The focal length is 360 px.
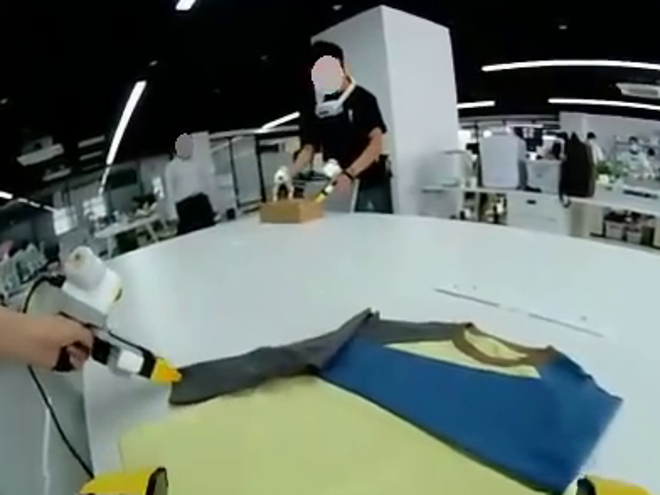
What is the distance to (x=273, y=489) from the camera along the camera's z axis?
0.22m

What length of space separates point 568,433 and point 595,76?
6292mm

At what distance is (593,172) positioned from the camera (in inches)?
71.91

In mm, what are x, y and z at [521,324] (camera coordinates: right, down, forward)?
(262, 99, 432)

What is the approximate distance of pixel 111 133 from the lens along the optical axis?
474.1 centimetres

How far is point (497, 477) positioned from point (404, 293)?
0.40 m

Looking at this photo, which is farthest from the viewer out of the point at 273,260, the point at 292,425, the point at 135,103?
the point at 135,103

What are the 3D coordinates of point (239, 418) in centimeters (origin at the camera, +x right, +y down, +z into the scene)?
(-9.3, 16.4, 31.5)

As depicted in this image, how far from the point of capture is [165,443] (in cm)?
28.3

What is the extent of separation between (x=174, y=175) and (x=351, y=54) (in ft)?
6.06

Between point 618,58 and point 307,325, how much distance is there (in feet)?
16.78

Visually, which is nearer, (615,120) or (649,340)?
(649,340)

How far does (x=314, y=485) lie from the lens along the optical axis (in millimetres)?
223

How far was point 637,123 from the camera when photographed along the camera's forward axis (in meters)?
3.93

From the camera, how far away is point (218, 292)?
0.73m

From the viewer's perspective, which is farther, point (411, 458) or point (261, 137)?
point (261, 137)

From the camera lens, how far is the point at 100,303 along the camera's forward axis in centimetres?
31.6

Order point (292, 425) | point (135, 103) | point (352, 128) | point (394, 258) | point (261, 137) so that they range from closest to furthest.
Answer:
point (292, 425)
point (394, 258)
point (352, 128)
point (135, 103)
point (261, 137)

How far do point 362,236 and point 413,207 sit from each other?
1.98 meters

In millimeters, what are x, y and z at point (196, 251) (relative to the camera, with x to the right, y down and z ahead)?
(-491, 2, 1250)

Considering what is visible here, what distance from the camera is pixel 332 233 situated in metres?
1.20

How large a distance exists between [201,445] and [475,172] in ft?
8.74
